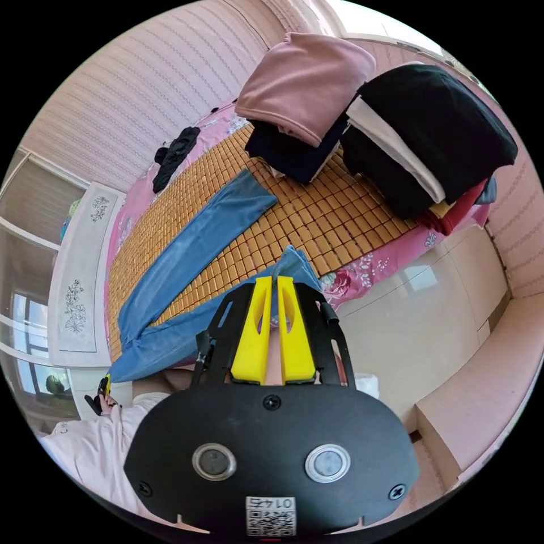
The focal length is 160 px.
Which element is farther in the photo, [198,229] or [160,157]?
[160,157]

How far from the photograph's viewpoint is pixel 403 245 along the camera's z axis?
0.251 m

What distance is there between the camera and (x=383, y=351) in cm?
59.2

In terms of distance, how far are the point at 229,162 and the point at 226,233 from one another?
337mm

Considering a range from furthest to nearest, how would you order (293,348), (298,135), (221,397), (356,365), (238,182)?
(356,365)
(238,182)
(298,135)
(293,348)
(221,397)

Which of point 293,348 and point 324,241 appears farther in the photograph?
point 324,241

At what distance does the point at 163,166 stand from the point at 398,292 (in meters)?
1.485

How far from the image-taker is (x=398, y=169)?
0.177m

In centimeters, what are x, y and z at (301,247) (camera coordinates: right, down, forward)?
(5.9, -6.2, 32.2)

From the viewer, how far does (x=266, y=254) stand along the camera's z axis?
0.349 metres

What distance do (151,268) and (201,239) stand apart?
292 mm

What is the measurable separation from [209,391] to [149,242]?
825 mm

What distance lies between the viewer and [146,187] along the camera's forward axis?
36.34 inches

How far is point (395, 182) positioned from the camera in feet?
0.644

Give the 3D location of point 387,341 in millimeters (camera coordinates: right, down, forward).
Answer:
(536, 303, 596)

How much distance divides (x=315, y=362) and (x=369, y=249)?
27.9cm

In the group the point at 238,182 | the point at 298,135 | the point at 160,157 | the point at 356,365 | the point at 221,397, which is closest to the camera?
the point at 221,397

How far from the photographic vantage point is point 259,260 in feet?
1.155

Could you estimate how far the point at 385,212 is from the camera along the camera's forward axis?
26.6 centimetres

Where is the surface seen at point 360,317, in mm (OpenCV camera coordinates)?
(411, 189, 667)

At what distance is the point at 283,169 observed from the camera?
12.66 inches

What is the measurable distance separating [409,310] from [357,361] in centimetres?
35.1

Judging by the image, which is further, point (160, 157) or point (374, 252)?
point (160, 157)
